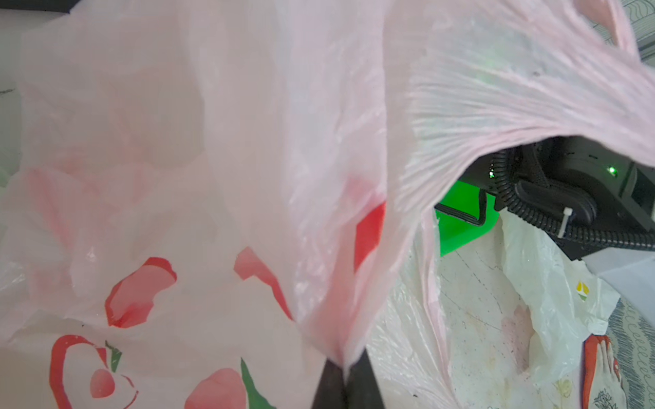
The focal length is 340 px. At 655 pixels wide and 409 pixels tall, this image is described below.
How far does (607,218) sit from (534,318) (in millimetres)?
339

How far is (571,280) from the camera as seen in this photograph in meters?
0.606

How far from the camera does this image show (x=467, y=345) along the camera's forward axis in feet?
1.649

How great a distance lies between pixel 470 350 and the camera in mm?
504

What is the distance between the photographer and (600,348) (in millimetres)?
628

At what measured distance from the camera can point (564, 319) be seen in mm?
497

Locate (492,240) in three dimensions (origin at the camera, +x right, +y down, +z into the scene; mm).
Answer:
(279, 55, 575)

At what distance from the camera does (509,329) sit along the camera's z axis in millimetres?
554

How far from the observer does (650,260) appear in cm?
22.6

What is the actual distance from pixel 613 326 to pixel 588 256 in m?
0.658

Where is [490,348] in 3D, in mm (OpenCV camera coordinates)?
(243, 197, 522)

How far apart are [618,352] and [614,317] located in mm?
64

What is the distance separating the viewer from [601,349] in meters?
0.630

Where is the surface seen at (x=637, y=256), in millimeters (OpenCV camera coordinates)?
(212, 33, 228)

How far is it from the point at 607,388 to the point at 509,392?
0.248 m

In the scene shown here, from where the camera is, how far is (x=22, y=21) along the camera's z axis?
1.034 ft

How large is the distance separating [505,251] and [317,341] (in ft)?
1.700
